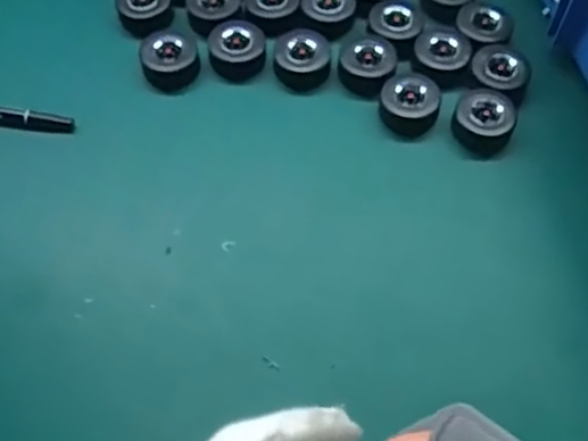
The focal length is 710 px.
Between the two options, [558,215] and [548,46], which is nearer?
[558,215]

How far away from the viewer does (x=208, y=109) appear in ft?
1.52

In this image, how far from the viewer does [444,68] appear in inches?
17.90

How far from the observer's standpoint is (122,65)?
470 millimetres

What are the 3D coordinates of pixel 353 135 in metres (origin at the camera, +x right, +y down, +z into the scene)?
(0.037, -0.054, 0.448)

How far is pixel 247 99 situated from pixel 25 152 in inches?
5.66

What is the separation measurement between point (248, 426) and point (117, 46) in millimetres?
304

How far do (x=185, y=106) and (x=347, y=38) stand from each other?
0.380ft

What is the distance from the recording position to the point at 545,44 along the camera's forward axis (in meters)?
0.47

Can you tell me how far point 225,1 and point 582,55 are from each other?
9.36 inches

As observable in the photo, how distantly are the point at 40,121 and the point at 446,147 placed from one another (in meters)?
0.25

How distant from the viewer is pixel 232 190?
432 millimetres

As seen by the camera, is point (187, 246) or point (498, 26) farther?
point (498, 26)

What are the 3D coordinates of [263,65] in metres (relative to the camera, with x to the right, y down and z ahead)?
(-0.021, -0.104, 0.474)

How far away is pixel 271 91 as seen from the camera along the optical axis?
469 mm

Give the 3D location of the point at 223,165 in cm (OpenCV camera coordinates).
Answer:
(-4.4, -3.4, 44.2)

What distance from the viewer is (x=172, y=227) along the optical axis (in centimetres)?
41.9

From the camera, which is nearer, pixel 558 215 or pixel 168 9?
pixel 558 215

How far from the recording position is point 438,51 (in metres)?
0.46

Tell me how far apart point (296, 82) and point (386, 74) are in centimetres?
5.8

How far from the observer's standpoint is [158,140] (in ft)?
1.48
